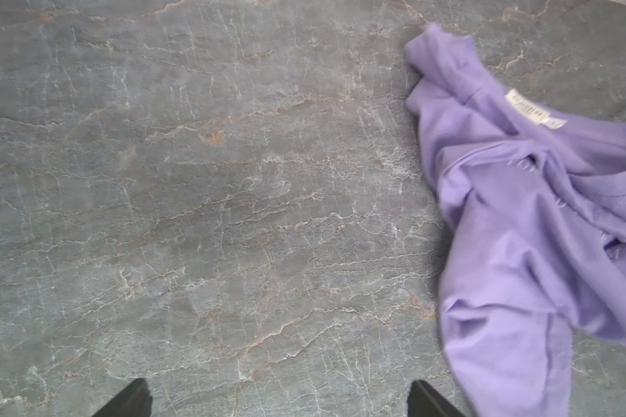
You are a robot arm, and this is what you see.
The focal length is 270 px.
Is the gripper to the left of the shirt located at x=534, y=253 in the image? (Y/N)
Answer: Y.
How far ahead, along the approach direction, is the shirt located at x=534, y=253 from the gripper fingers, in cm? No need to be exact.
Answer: In the pointing direction, the distance still to close between the jaws and the shirt located at x=534, y=253 is 16 centimeters.
